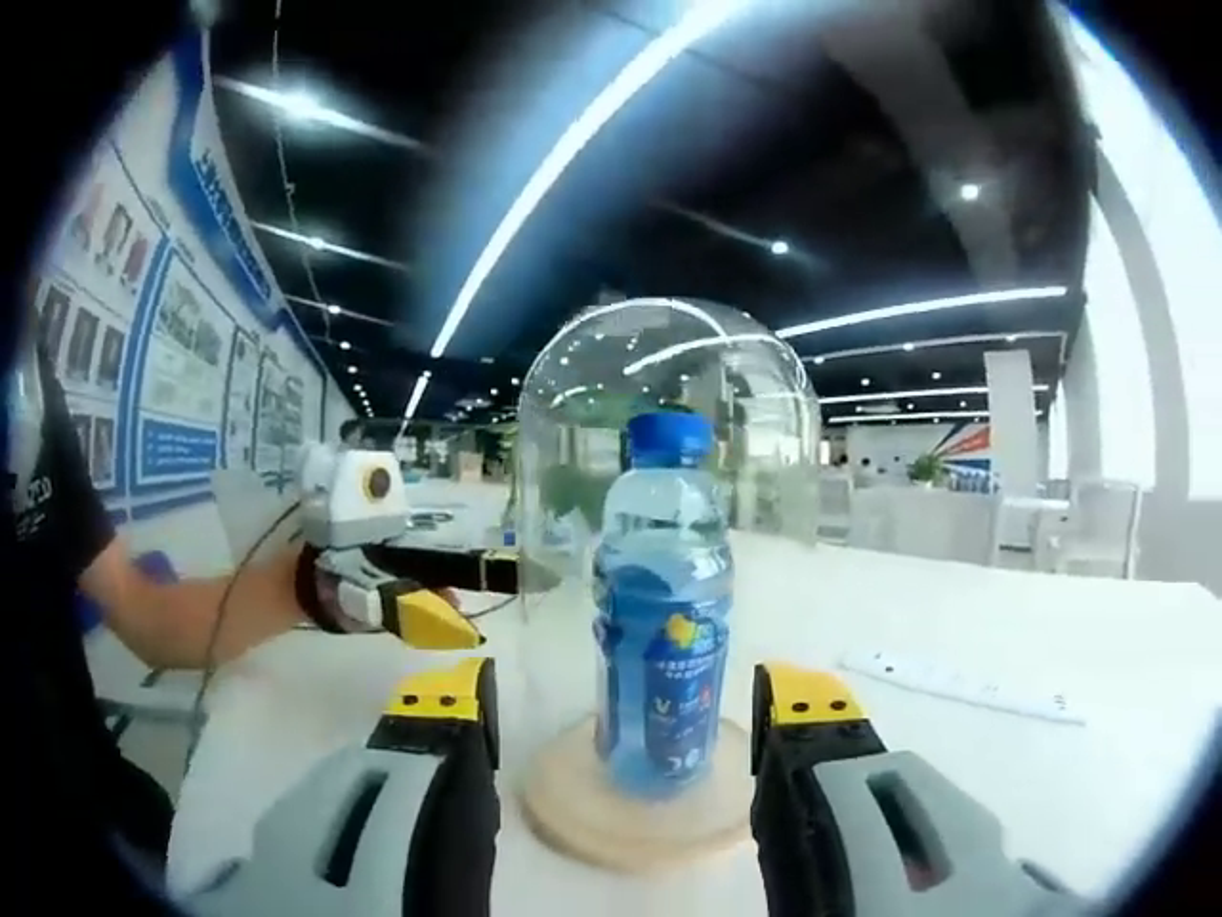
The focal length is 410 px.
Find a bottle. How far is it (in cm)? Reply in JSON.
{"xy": [665, 598], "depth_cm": 16.5}
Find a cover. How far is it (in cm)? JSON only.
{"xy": [657, 449], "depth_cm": 18.1}
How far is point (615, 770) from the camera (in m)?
0.180
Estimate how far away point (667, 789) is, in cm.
17.3
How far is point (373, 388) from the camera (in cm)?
504.0
